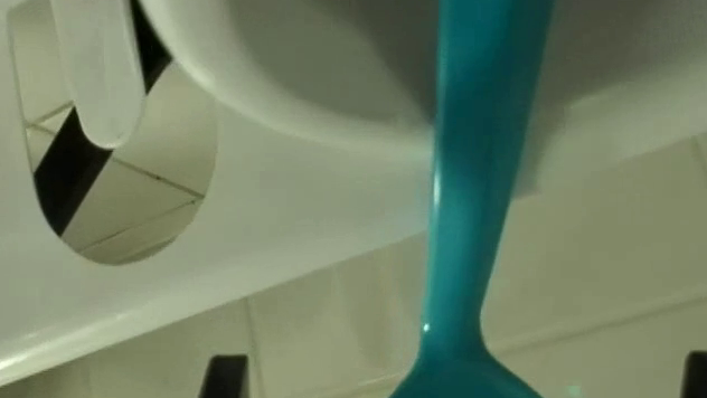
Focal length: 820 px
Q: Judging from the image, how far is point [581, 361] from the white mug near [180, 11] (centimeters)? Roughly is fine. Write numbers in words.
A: twenty-seven centimetres
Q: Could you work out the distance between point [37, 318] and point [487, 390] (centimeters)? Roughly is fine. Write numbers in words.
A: twelve centimetres
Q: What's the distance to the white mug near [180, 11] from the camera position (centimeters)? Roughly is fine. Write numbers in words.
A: eleven centimetres
